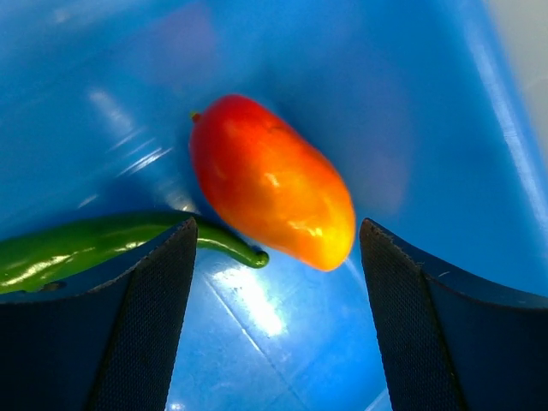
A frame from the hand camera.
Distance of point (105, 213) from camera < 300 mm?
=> Yes.
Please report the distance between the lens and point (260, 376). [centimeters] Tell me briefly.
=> Point (260, 376) lies at roughly 21.5 cm from the camera.
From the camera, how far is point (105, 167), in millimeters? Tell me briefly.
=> The depth of point (105, 167) is 182 mm.
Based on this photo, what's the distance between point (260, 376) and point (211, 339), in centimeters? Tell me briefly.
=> The actual distance between point (260, 376) and point (211, 339) is close to 4.4 cm.
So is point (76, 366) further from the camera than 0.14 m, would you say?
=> No.
